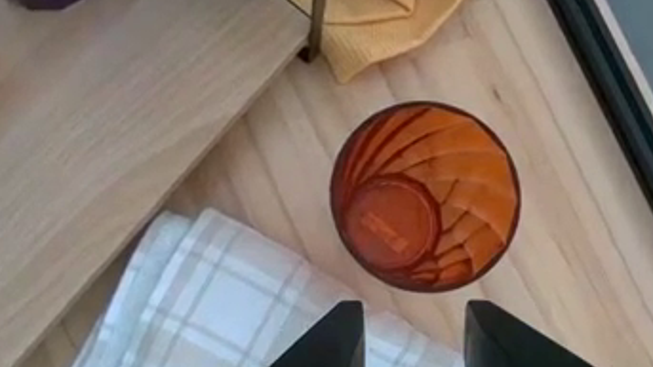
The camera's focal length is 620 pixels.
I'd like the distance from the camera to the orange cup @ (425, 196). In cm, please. 39.0
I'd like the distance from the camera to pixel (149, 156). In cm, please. 35.1
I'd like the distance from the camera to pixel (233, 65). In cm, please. 36.3
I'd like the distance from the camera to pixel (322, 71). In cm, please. 41.1
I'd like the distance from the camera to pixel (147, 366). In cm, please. 34.7
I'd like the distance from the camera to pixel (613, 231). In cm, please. 40.2
